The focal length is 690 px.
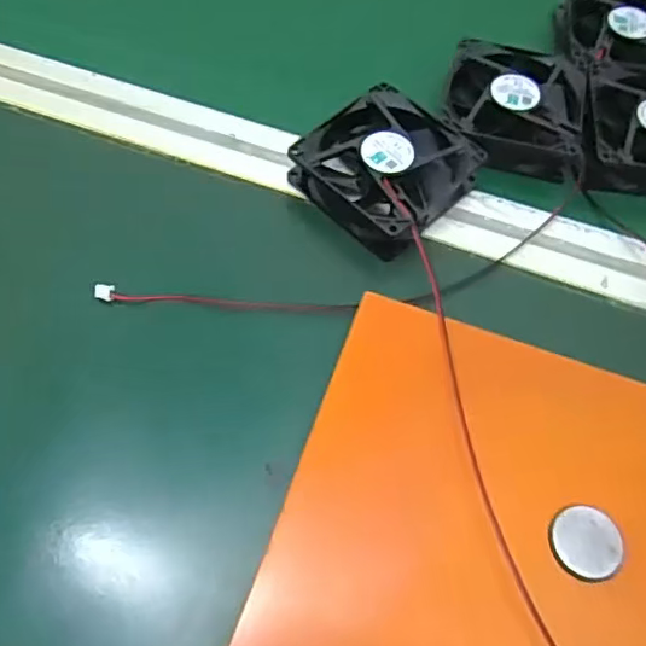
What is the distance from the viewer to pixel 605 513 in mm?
293

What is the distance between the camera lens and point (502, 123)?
40.7 cm

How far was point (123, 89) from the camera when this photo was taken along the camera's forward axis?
1.392 feet

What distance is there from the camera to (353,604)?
0.874 ft

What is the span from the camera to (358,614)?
265 mm

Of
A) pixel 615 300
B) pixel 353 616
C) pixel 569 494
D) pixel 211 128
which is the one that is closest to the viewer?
pixel 353 616

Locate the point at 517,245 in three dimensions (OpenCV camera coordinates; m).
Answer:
(0.105, -0.042, 0.377)

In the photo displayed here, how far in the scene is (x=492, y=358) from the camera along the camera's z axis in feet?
1.060

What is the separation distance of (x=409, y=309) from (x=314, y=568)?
0.416 ft

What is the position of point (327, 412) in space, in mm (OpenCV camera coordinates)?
(2, 39, 305)

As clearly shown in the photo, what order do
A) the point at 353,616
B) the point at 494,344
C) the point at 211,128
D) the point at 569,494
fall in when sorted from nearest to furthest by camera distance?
the point at 353,616 < the point at 569,494 < the point at 494,344 < the point at 211,128

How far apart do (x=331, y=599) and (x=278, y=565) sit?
0.024 metres

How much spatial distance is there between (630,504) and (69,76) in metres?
0.390

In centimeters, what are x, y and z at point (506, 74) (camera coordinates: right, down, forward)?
(11.1, -15.0, 41.4)

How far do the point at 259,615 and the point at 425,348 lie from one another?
133 millimetres

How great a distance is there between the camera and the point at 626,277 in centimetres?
37.1

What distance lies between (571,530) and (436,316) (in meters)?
0.108

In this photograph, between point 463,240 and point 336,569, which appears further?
point 463,240

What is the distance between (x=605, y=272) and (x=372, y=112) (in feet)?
0.511

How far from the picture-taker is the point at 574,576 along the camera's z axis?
28.2 cm

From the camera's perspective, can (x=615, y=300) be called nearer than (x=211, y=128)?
Yes

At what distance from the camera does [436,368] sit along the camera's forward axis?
31.5cm

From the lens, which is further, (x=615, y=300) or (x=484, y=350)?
(x=615, y=300)
